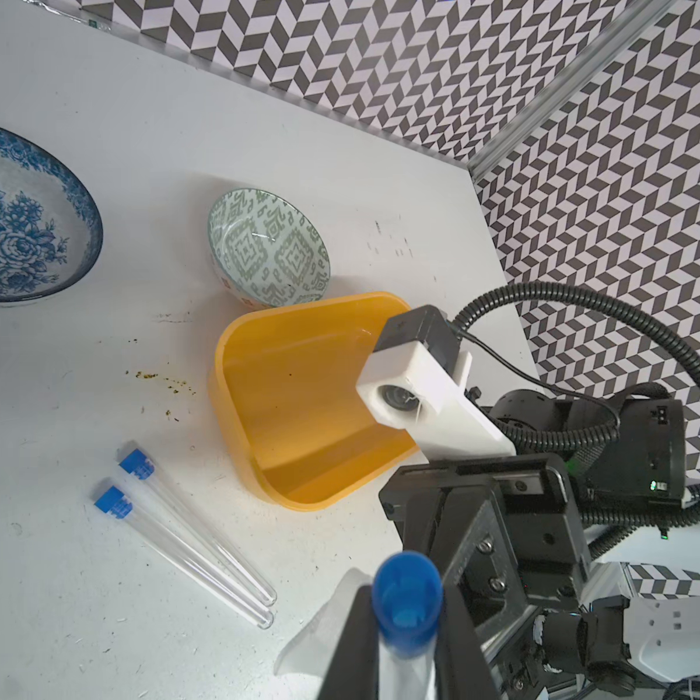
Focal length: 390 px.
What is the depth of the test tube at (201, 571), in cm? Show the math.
Real size ≈ 16.8 cm
Opposite edges: (103, 494), (269, 625)
Size in pixels = √((269 - 103)² + (625 - 494)²) = 211 px
Depth = focal length × real size / size in pixels = 390 × 16.8 / 211 = 31.1 cm
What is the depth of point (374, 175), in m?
0.627
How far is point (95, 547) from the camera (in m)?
0.278
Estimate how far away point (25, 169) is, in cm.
27.9
